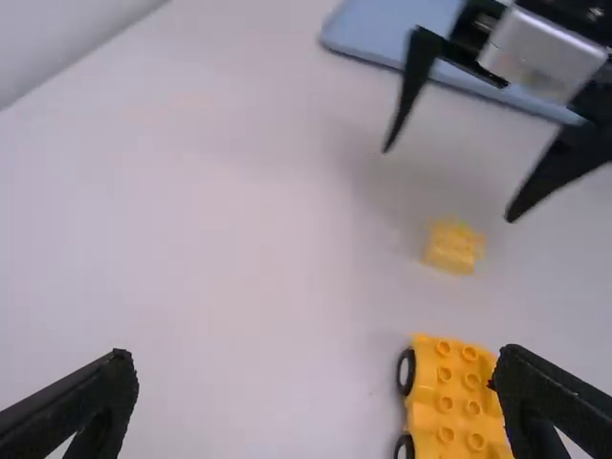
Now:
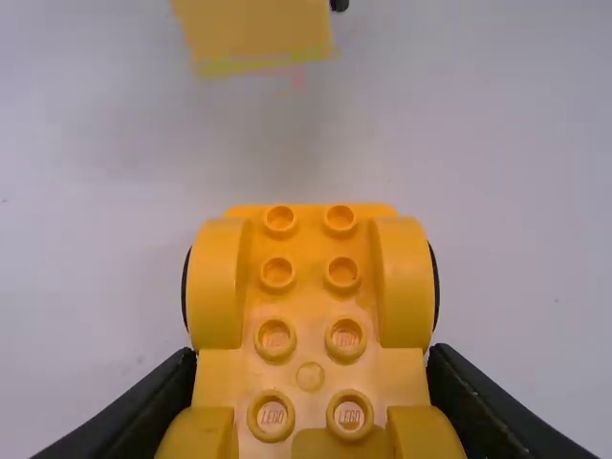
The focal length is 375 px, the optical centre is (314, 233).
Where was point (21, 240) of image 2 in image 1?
[302, 312]
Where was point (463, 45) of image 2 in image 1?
[541, 255]
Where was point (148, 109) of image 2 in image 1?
[362, 245]
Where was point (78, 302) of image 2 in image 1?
[337, 358]
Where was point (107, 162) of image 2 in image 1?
[342, 275]
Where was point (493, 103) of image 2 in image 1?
[554, 302]
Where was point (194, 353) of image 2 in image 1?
on the gripper
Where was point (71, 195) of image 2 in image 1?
[325, 291]
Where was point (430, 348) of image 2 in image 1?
on the gripper
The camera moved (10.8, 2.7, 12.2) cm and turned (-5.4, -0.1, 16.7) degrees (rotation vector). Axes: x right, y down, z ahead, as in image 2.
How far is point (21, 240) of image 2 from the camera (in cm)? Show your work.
Match in image 1: (302, 312)
Lens distortion: small
With the camera's turn undone = (302, 312) rotated by (5.4, 0.1, -16.7) degrees = (321, 276)
Parallax in x = 321 - 21 = 300 px
Pixels from centre = 321 - 314 = 7 px
Depth = (focal length * move right - pixels from centre * move ahead) / parallax = (375 * 10.8 - 7 * 12.2) / 300 = (4050 - 85.4) / 300 = 3964.6 / 300 = 13.2 cm
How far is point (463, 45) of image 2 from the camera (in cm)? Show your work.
Match in image 1: (541, 255)
Lens distortion: small
With the camera's turn undone = (541, 255) rotated by (5.4, 0.1, -16.7) degrees = (535, 153)
Parallax in y = 153 - 45 = 108 px
Pixels from centre = 153 - 233 = -80 px
Depth = (focal length * move down - pixels from centre * move ahead) / parallax = (375 * 2.7 - (-80) * 12.2) / 108 = (1012.5 - (-976)) / 108 = 1988.5 / 108 = 18.4 cm
